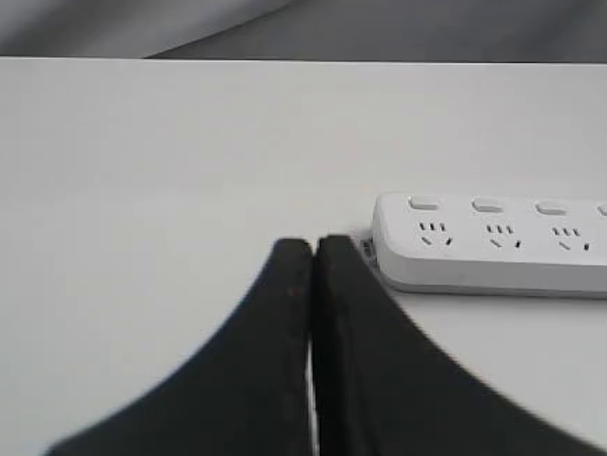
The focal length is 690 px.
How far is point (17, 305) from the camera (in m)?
0.379
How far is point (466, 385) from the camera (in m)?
0.072
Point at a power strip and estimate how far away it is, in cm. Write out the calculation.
Pixel: (567, 242)
Opposite edges: (565, 296), (568, 200)
Size in the image = sqrt((568 - 565)**2 + (296 - 200)**2) = 96 px
Actual size ~ 6.0 cm
Depth = focal length * actual size / size in the image = 690 * 6.0 / 96 = 43.1 cm
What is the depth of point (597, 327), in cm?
38.2
